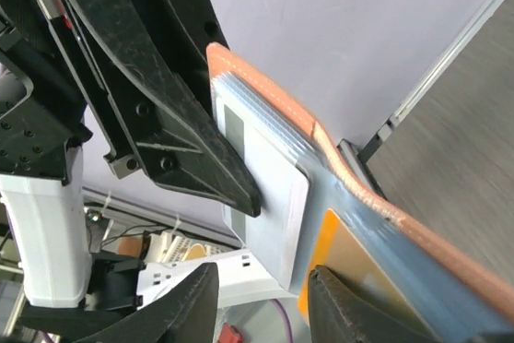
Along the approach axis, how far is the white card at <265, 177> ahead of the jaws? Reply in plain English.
It's 3.0 cm.
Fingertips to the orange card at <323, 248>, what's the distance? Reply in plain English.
About 2.5 cm from the orange card at <323, 248>.
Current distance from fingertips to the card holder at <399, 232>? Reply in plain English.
5.6 cm away.
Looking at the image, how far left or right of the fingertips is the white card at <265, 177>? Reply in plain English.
Just about 0.2 cm to the right.
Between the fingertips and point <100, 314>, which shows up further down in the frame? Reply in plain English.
Point <100, 314> is further down in the frame.
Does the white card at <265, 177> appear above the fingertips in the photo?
Yes.
